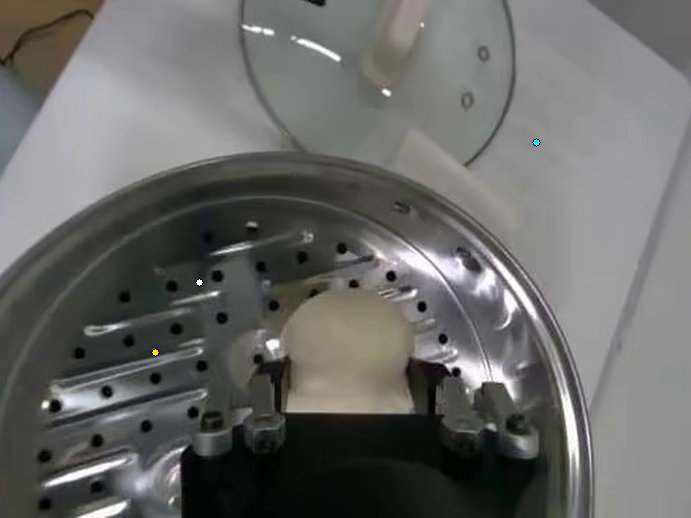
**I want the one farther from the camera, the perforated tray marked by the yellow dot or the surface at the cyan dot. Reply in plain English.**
The surface at the cyan dot lies farther out.

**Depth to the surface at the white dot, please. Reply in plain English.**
The depth is 0.252 m.

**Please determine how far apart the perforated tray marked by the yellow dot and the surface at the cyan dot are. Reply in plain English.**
Somewhere around 0.430 m.

